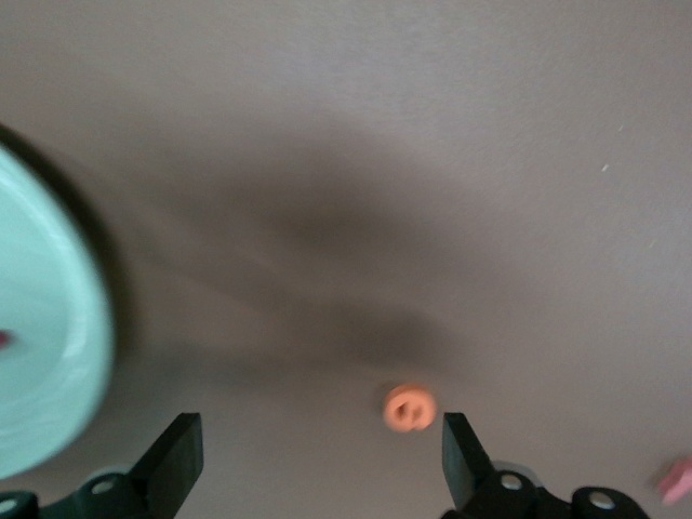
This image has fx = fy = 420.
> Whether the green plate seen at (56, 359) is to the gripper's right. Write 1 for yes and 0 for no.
0
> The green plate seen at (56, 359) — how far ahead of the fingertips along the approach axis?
around 0.046 m
